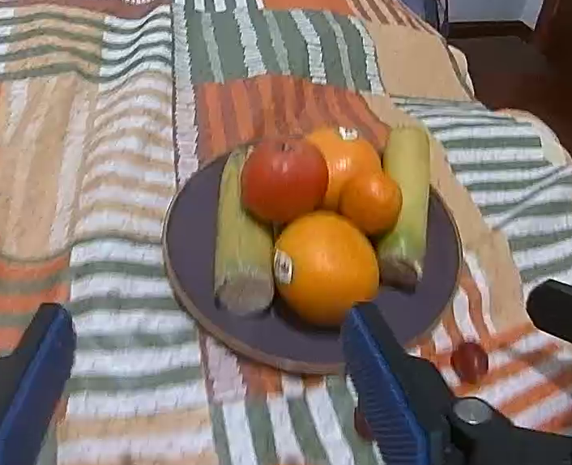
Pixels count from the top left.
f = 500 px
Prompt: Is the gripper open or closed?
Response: The gripper looks open, with its fingers apart.

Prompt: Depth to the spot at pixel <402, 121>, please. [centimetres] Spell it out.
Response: Forty-four centimetres.

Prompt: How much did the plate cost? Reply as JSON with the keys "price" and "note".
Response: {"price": null, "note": "The price can't be told from the photo."}

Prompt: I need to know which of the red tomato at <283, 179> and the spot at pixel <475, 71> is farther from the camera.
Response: The spot at pixel <475, 71>.

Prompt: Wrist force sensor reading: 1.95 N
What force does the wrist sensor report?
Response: 1.95 N

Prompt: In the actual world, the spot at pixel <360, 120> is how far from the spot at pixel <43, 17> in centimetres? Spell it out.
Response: Thirty-two centimetres.

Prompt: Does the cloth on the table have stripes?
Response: Yes, the cloth has stripes.

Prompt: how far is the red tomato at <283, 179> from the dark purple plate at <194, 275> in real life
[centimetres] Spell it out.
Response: Eight centimetres.

